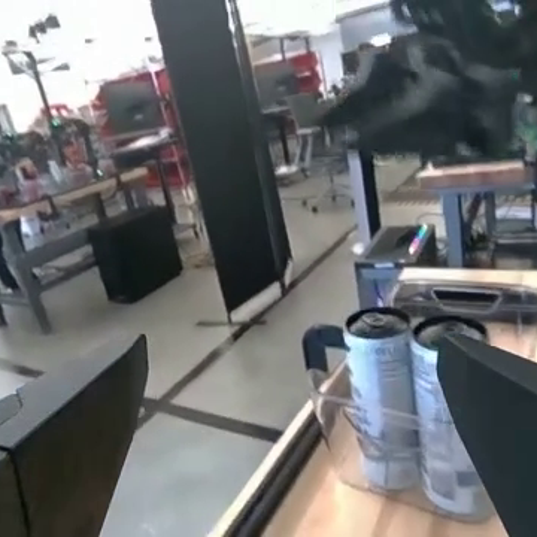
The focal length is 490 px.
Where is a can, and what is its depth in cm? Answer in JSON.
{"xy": [379, 325], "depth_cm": 39.2}
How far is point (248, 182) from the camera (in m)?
2.810
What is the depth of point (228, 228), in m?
2.755
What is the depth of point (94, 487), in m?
0.081
